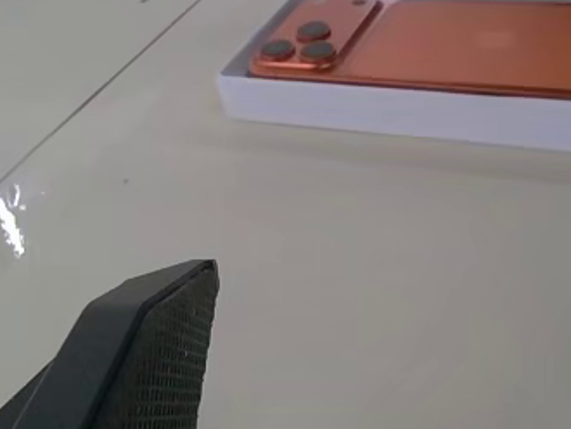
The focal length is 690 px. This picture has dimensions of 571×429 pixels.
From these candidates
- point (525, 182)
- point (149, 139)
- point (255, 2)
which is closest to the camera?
point (525, 182)

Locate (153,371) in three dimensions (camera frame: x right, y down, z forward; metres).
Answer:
(-0.014, 0.017, 0.077)

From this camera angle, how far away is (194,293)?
0.314ft

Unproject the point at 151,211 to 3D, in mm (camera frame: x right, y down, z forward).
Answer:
(-50, -1, 267)

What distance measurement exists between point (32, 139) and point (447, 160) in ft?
0.633

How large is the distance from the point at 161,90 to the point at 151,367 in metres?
0.279

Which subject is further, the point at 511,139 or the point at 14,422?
the point at 511,139

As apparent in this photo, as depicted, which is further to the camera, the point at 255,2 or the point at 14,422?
the point at 255,2

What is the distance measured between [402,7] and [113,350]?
0.274 m

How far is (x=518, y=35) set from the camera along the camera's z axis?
10.72 inches

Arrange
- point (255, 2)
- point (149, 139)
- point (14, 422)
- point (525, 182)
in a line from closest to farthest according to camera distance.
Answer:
point (14, 422) → point (525, 182) → point (149, 139) → point (255, 2)

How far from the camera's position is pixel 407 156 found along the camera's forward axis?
10.21 inches

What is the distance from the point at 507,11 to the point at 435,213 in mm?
116

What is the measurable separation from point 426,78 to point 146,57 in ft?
0.562

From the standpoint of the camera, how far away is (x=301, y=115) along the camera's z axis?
28.7 cm

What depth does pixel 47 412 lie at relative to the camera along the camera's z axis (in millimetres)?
66

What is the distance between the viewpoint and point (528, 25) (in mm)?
278

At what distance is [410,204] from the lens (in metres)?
0.236

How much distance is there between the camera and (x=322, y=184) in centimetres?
25.8

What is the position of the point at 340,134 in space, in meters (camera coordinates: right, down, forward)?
(0.023, -0.033, 0.282)

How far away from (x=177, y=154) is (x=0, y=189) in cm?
7.7

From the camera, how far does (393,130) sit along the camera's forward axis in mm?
272

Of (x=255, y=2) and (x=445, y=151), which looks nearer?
(x=445, y=151)
